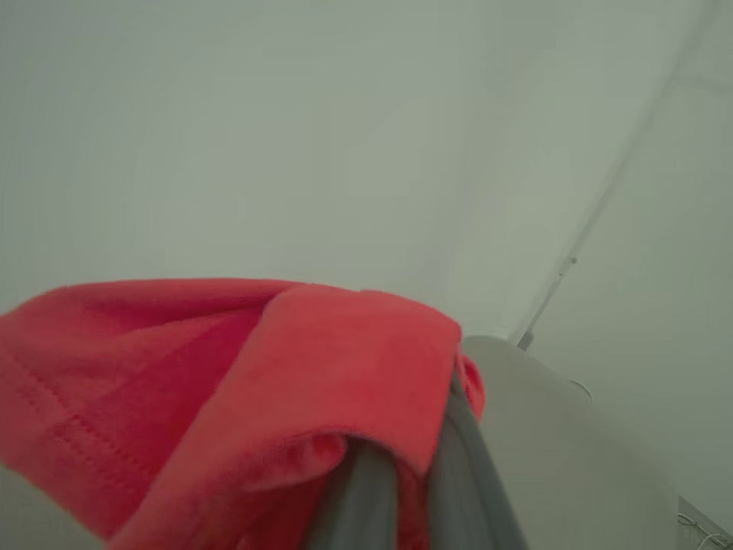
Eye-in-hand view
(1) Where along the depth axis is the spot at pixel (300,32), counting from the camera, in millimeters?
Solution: Approx. 428 millimeters.
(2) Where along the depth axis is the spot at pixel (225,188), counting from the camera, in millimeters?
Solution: Approx. 484 millimeters.
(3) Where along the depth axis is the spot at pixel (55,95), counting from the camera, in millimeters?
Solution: Approx. 361 millimeters.
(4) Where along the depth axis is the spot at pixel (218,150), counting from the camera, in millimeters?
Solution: Approx. 457 millimeters.
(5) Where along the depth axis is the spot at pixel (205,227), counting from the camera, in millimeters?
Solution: Approx. 498 millimeters.
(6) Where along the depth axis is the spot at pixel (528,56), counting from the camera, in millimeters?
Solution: Approx. 604 millimeters.
